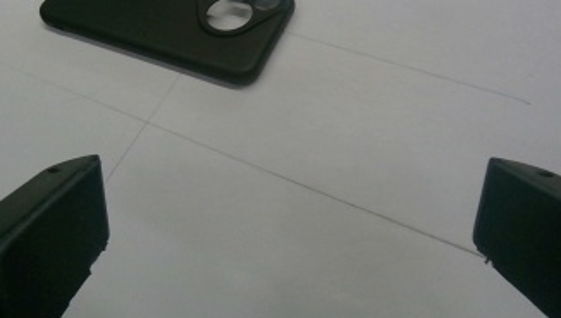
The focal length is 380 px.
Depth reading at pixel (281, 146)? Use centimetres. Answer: 20.1 cm
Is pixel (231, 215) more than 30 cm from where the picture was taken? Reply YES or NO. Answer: NO
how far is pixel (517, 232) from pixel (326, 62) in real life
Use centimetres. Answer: 16.1 cm
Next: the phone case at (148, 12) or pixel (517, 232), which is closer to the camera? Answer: pixel (517, 232)
